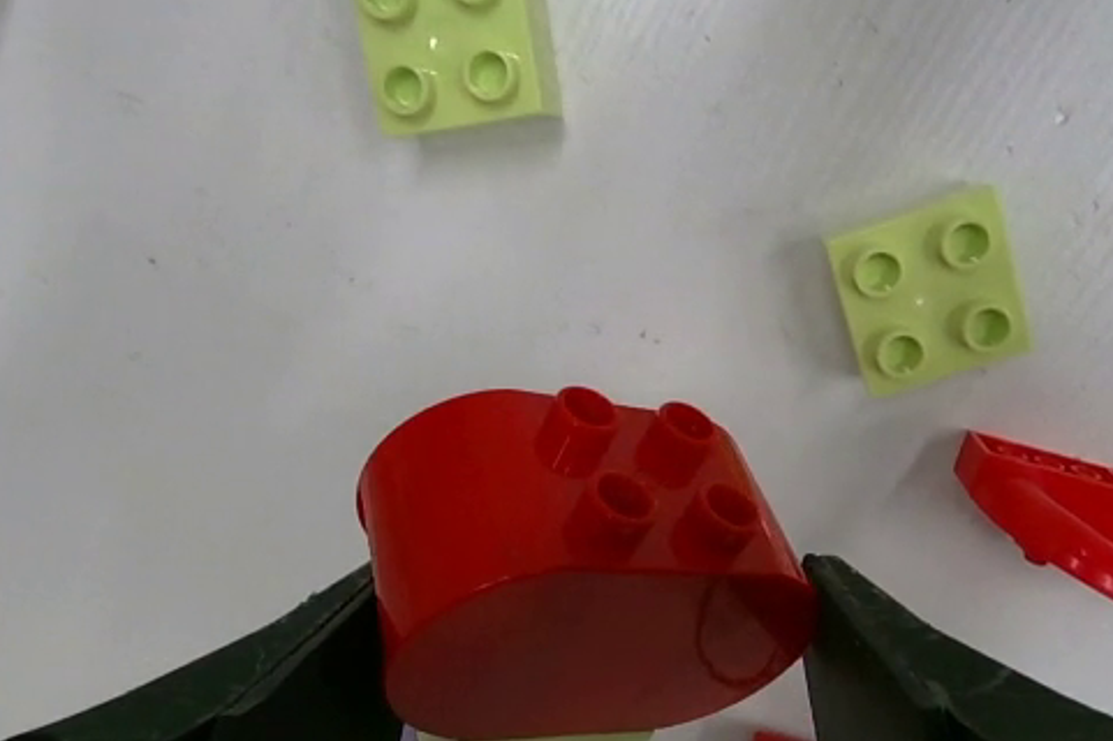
If the green brick at [926, 279] were picked up and set down right beside the red plastic two-by-four lego brick at [586, 573], would it have moved mostly toward the camera or away from the camera?

toward the camera

If the green brick at [926, 279] is dragged toward the red plastic two-by-four lego brick at [586, 573], which side of the green brick at [926, 279] trails, right or left?

right

Reading the picture as a north-up map, is the red plastic two-by-four lego brick at [586, 573] further south than the green brick at [926, 279]?

yes

Taking image rows numbered from the top, is the row of the green brick at [926, 279] minus the row of the red plastic two-by-four lego brick at [586, 573] positive or negative?

negative

Pulled directly away from the camera, would the red plastic two-by-four lego brick at [586, 573] lead the way ahead of the green brick at [926, 279]?

no

Would it be a mistake to describe the green brick at [926, 279] as being to the left of the red plastic two-by-four lego brick at [586, 573] in this photo?

yes

